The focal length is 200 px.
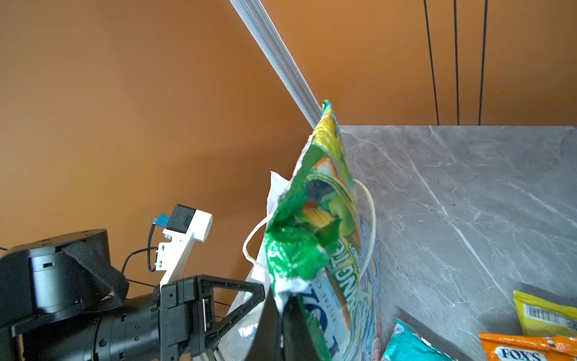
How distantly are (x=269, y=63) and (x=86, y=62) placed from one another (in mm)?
393

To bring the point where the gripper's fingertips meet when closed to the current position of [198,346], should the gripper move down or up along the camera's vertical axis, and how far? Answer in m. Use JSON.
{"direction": "down", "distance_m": 0.105}

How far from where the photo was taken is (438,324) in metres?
0.322

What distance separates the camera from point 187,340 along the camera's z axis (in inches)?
7.61

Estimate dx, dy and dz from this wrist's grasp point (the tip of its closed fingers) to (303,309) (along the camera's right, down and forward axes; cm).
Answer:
(0.8, -0.3, -1.7)

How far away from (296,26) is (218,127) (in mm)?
296

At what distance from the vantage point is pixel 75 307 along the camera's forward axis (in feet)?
0.579

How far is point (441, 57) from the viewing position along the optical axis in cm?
37.8

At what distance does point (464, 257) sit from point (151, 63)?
2.184ft

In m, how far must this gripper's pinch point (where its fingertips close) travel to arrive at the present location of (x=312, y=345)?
0.036

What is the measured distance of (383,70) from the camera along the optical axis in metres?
0.461

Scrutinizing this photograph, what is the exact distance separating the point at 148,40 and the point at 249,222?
46.6 cm

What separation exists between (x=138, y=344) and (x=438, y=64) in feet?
1.949

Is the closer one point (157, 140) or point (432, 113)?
point (157, 140)

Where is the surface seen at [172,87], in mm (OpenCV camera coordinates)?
(-233, -175, 430)

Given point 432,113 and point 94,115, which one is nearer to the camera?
point 94,115

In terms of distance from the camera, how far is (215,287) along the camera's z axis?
22.8 centimetres

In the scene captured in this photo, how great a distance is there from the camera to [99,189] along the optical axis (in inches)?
14.97

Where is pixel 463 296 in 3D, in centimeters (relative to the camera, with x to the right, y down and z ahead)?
(29.0, 17.9, 32.3)

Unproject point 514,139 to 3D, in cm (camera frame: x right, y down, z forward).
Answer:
(45.1, -6.7, 39.2)

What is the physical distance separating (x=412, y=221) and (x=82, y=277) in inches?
20.10

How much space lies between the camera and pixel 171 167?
1.483 ft

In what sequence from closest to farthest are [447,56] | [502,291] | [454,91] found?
[502,291] < [447,56] < [454,91]

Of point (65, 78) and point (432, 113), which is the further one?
point (432, 113)

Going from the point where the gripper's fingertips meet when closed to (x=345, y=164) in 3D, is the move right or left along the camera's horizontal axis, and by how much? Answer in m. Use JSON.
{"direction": "right", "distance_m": 0.038}

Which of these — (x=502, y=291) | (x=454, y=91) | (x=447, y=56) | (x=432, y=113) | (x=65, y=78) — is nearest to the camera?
(x=502, y=291)

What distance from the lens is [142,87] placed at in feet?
1.303
